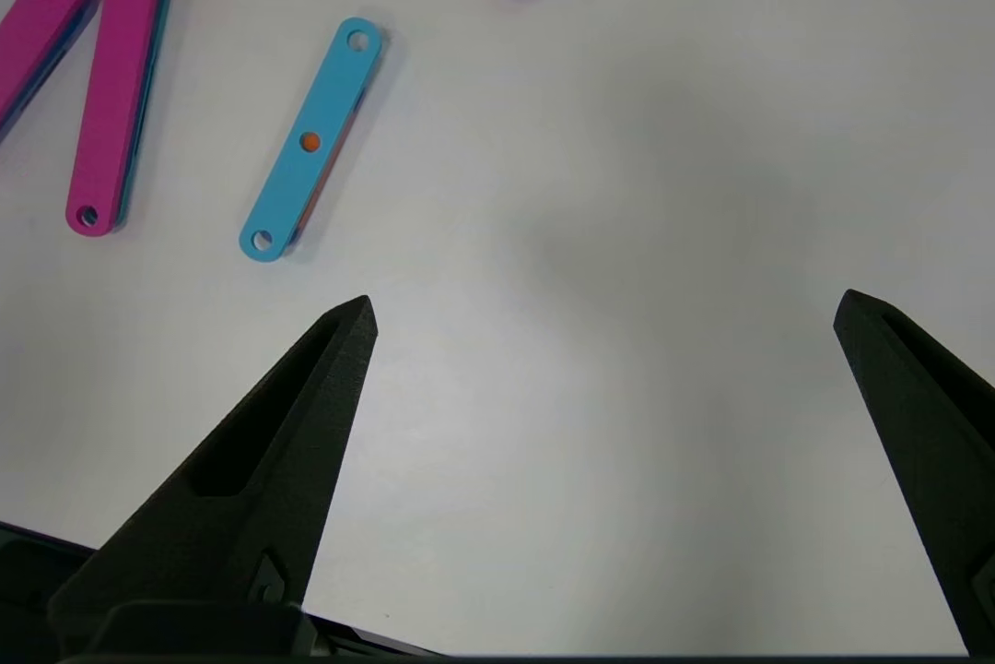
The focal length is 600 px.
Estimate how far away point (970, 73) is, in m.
0.301
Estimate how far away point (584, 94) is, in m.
0.289
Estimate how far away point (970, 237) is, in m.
0.307
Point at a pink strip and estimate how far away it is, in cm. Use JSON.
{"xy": [95, 148], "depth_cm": 26.8}
